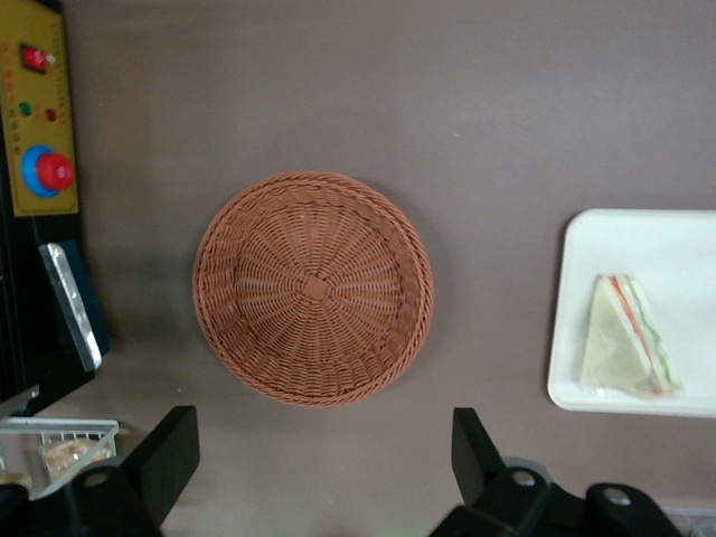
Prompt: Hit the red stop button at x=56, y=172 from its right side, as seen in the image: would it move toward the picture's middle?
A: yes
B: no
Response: B

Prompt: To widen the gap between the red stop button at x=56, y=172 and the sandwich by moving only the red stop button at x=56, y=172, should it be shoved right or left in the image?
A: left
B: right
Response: A

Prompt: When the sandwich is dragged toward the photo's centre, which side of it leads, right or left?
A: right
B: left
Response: B

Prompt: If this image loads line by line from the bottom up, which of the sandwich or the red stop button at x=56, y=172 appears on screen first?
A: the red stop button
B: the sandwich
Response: B

